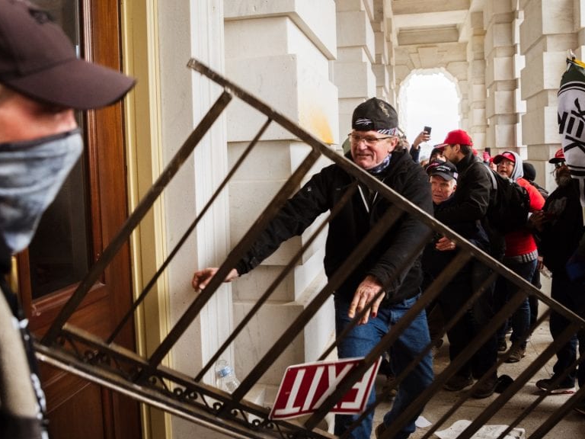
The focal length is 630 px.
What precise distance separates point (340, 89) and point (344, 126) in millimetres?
462

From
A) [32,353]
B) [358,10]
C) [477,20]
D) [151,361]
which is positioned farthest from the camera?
[477,20]

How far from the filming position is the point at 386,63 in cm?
1377

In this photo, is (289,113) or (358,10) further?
(358,10)

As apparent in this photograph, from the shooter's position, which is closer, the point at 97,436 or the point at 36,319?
the point at 36,319

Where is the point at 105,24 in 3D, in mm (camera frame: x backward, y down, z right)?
(-2561, -790, -758)

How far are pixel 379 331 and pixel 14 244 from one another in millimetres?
2325

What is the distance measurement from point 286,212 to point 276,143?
57 centimetres

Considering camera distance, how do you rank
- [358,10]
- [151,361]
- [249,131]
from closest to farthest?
[151,361] < [249,131] < [358,10]

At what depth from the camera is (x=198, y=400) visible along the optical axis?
2306 mm

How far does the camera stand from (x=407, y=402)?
325 cm

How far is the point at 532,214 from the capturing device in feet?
15.0

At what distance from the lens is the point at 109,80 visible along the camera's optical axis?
1046 millimetres

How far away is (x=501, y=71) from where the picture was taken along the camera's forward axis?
12720 mm

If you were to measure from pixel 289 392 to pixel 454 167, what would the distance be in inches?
120

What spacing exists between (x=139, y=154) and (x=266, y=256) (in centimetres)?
73

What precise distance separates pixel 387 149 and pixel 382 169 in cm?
10

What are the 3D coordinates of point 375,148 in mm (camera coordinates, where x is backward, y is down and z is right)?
(-3025, -345, 401)

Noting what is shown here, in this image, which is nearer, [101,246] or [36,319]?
[36,319]

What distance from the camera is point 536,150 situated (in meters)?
8.29

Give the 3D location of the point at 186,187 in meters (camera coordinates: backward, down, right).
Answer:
(-2.84, -0.15, -0.48)

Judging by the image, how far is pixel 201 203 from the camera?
9.47ft

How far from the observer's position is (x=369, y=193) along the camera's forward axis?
118 inches
